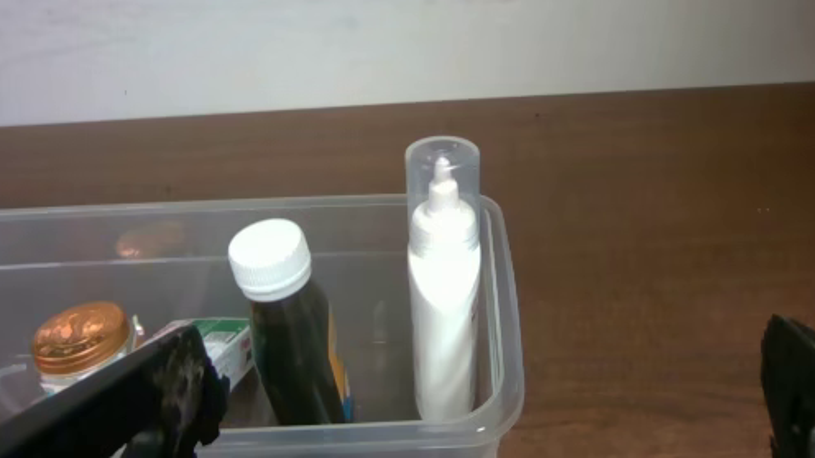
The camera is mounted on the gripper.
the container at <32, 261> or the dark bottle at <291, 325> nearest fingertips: The dark bottle
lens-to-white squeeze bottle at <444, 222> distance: 21.0 cm
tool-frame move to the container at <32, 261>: 22.6 cm left; 9.1 cm down; 15.5 cm forward
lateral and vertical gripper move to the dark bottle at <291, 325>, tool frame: 6.6 cm left; 7.0 cm down
